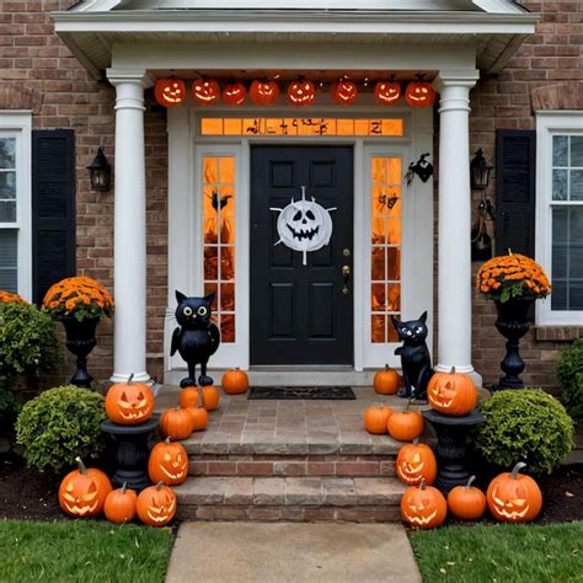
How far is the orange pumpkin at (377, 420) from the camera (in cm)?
490.2
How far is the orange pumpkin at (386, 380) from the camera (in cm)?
598.0
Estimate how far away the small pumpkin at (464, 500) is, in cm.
437.1
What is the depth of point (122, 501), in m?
4.301
